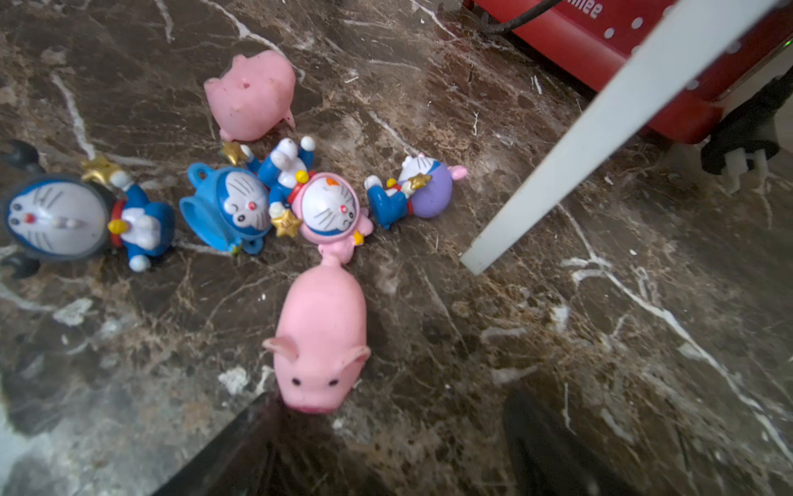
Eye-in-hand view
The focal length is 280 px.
Prompt: Quick one, camera's view: which side of the pink pig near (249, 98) is farther from the gripper, right or left?
A. left
B. right
Response: A. left

Prompt: If the gripper pushed the pink pig sideways away from itself, which way would the pink pig slide, left or right, from the camera's view?
A. left
B. right
Response: A. left

